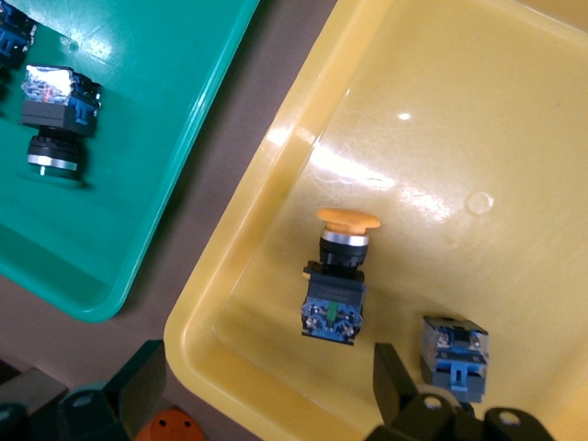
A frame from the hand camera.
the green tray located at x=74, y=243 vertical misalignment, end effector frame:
1.2 inches up
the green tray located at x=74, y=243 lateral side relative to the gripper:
Left
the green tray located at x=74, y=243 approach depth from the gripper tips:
4.3 inches
